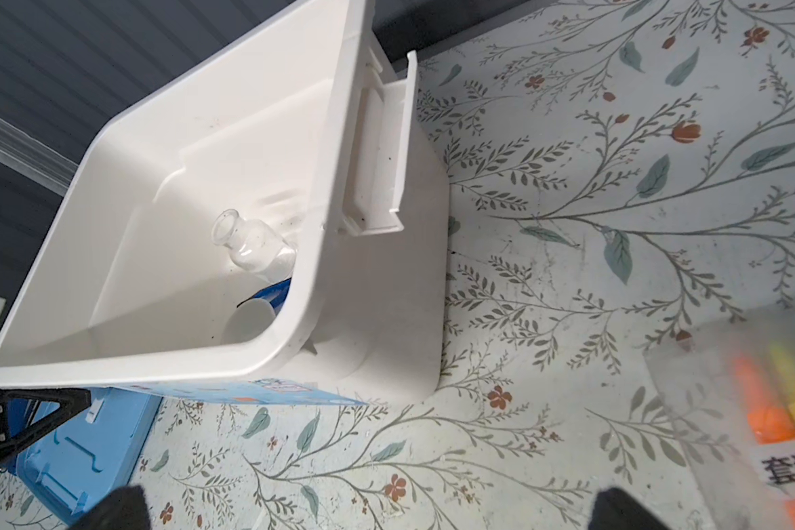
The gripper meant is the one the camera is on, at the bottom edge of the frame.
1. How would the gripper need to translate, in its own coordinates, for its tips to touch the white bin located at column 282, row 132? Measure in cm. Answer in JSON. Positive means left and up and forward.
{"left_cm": 6.8, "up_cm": 0.0, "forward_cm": 32.3}
